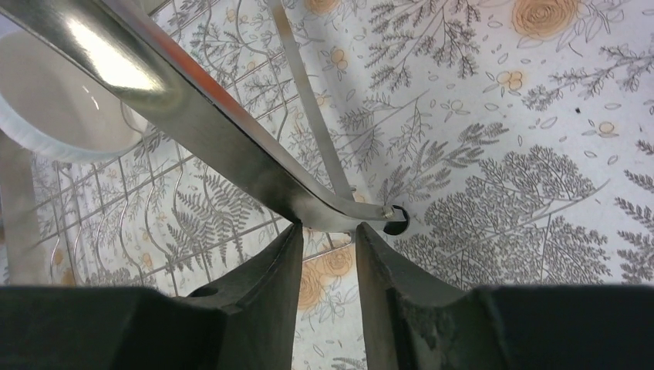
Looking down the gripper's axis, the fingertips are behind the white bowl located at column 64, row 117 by 14.9 cm.
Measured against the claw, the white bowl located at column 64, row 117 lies left.
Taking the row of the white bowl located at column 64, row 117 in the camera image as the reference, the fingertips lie below it.
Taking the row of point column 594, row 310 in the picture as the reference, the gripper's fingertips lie above it.
